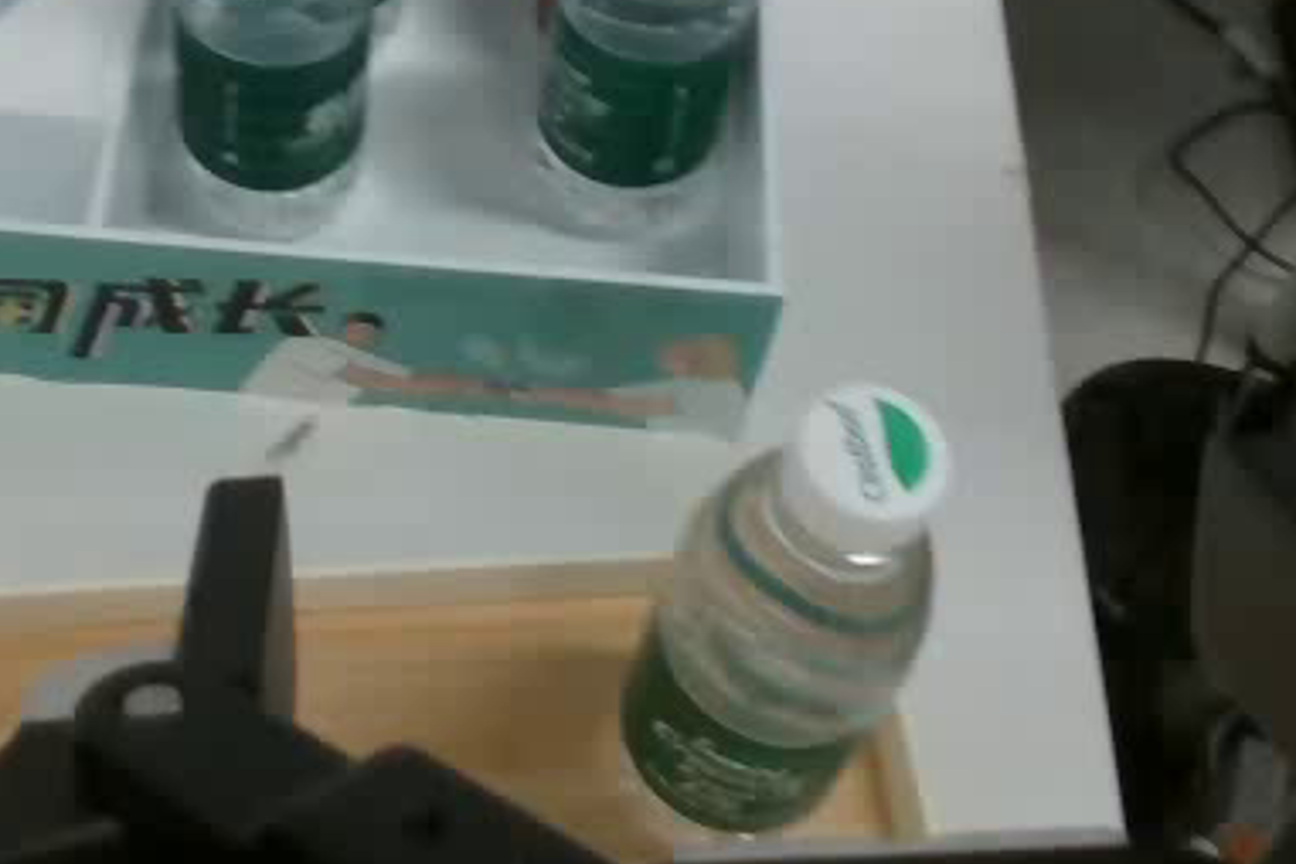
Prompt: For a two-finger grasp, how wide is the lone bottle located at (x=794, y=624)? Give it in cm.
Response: Around 5.7 cm

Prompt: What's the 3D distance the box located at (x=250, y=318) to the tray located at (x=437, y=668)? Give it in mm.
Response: Around 114 mm

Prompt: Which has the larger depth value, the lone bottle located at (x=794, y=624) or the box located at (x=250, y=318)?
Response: The box

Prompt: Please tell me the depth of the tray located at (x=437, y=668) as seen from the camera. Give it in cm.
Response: Around 58.1 cm

